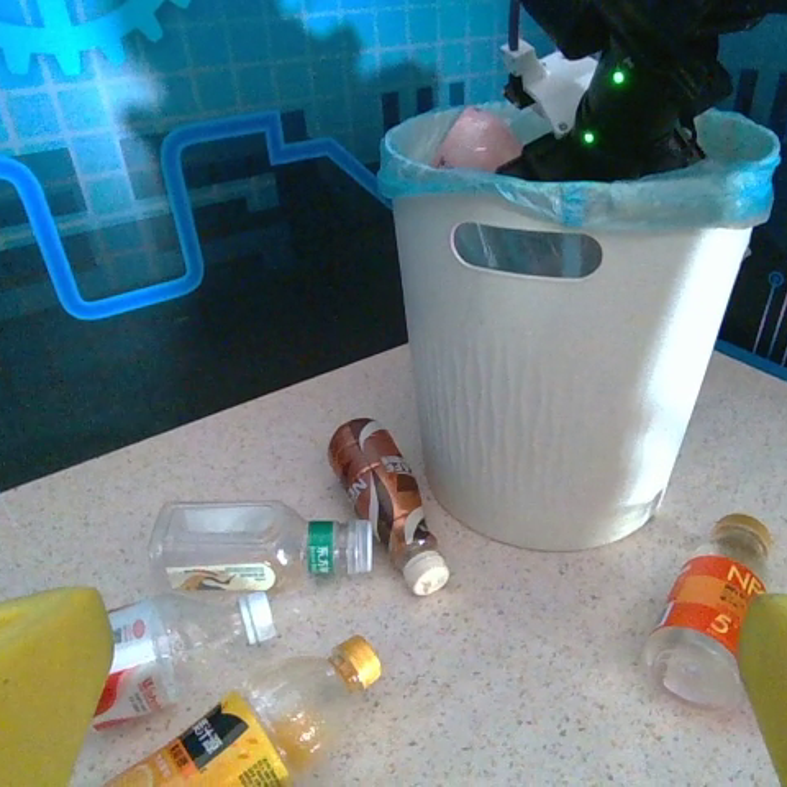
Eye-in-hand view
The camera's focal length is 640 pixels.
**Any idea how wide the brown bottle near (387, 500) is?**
46 mm

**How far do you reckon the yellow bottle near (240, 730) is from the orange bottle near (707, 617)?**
279 mm

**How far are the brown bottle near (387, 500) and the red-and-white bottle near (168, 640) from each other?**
187 mm

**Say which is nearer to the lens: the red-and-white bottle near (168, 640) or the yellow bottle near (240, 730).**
The yellow bottle

